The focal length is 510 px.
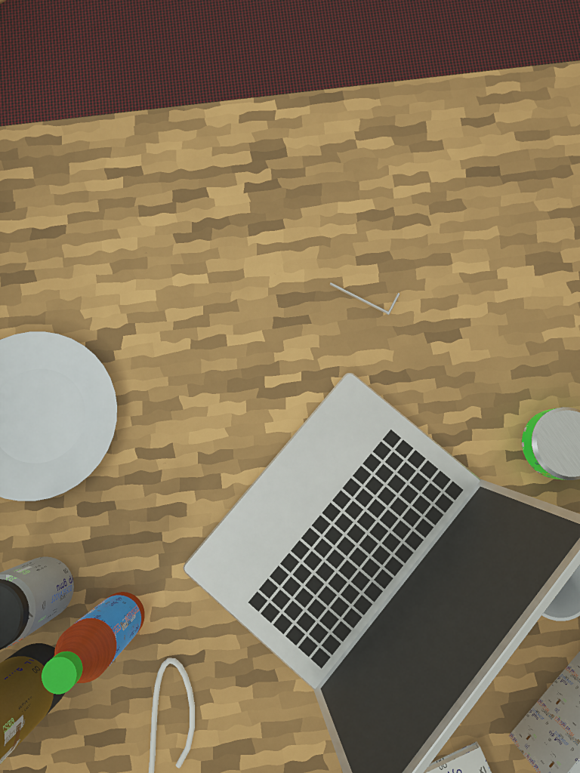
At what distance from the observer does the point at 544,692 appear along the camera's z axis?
0.594 m

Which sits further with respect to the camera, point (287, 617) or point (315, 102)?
point (315, 102)

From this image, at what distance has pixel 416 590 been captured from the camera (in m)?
0.562

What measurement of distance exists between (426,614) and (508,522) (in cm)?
12.5

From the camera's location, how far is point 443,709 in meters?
0.422

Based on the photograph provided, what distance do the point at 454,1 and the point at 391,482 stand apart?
5.430ft

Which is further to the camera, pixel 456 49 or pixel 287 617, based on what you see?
pixel 456 49

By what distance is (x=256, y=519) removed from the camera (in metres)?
0.609

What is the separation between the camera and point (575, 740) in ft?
1.681

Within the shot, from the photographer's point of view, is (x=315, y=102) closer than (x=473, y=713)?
No

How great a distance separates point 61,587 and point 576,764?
55.3cm

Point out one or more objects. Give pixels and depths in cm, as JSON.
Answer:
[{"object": "bottle", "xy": [94, 642], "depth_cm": 47.9}, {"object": "plate", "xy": [51, 414], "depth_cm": 63.4}]

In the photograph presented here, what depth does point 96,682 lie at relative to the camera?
1.956 feet

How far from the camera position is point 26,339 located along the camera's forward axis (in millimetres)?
633

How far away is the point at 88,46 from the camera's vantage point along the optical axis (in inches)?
61.21

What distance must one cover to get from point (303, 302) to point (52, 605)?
0.450 metres

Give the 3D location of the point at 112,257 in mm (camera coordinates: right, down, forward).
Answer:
(-229, -166, 665)

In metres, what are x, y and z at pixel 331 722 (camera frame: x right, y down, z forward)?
(0.042, 0.341, 0.522)
